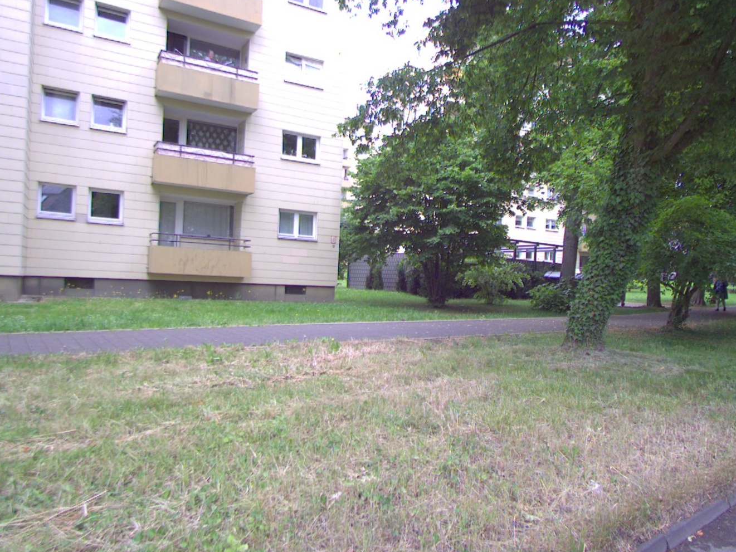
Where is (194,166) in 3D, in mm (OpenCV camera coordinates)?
(-5270, -3219, 16880)

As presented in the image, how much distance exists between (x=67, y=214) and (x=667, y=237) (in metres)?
15.6

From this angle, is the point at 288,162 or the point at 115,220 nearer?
the point at 115,220

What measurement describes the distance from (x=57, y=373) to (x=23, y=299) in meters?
10.5

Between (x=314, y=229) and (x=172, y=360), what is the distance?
43.9ft

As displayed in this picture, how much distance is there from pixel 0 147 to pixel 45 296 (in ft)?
12.9

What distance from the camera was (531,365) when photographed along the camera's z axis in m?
7.05

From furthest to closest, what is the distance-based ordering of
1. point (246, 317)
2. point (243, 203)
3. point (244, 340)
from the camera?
1. point (243, 203)
2. point (246, 317)
3. point (244, 340)

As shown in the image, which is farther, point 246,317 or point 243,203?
point 243,203

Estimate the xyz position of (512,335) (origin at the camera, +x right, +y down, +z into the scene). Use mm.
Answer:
(2939, 1158, 11242)

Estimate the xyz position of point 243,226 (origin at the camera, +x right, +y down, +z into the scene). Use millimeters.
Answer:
(-4152, -1568, 18430)

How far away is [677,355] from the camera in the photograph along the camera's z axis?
8688mm

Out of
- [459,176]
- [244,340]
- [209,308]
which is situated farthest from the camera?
[459,176]

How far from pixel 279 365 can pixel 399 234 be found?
1238 cm

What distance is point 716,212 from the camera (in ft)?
37.9

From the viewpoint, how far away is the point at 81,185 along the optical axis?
52.9 feet

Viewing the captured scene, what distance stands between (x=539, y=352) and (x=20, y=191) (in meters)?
13.2

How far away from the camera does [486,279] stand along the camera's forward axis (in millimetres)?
22351

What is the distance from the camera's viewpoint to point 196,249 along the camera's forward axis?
17002mm

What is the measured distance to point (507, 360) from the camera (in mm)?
7668

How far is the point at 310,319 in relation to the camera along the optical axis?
480 inches

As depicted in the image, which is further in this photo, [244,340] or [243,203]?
[243,203]

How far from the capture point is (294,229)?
19459 mm
